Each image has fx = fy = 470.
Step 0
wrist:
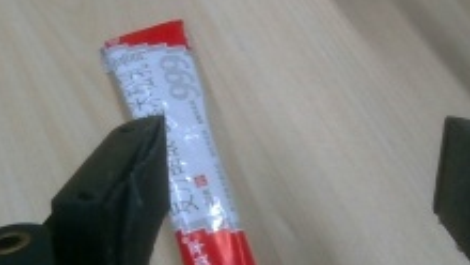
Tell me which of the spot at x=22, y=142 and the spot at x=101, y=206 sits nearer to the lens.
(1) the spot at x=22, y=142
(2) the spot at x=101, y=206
(2)
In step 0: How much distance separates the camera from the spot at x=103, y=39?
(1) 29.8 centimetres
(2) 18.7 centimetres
(2)
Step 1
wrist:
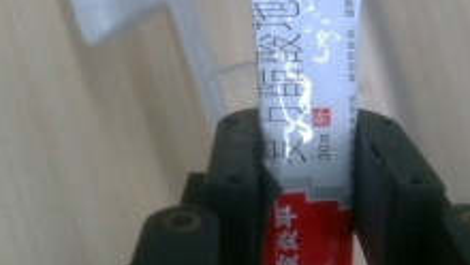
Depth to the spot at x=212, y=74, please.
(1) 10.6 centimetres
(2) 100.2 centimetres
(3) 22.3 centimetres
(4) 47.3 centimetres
(3)
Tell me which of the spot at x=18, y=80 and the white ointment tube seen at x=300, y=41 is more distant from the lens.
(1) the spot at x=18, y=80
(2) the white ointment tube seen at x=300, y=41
(1)
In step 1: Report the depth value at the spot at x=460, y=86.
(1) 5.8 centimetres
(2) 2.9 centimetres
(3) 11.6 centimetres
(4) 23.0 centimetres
(4)
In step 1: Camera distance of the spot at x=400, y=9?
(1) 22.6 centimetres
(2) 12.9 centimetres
(1)
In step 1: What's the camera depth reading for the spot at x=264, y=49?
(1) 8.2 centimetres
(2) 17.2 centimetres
(1)
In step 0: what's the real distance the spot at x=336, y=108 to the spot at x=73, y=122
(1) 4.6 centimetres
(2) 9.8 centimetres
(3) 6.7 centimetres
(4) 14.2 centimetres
(2)
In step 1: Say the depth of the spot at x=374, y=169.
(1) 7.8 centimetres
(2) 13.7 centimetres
(1)
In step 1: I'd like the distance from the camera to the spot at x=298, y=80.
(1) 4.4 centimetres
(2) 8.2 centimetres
(2)
